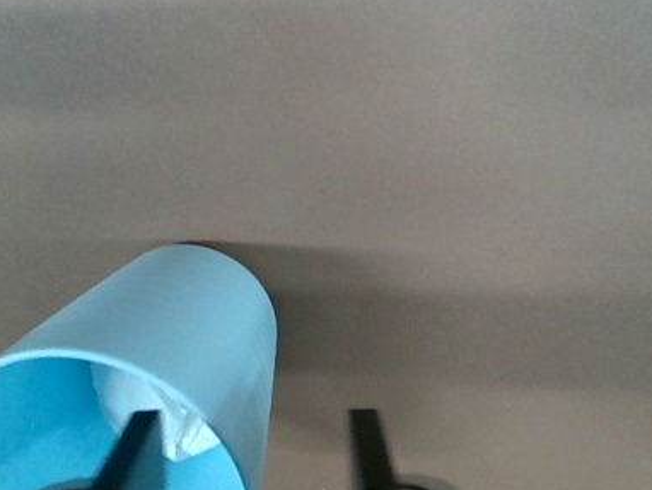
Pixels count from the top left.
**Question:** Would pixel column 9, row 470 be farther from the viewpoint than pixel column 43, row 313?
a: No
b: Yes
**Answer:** a

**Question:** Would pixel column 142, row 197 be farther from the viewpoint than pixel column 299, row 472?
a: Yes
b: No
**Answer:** b

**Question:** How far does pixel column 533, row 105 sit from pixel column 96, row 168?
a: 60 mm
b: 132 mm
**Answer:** b

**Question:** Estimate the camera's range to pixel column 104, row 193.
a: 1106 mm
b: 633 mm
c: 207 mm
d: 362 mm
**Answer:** c

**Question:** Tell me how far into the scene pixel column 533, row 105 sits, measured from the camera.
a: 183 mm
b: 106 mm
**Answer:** a

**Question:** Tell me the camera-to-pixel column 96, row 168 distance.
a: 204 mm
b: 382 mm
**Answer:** a

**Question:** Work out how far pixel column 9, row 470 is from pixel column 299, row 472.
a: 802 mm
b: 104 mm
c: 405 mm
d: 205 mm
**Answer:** b

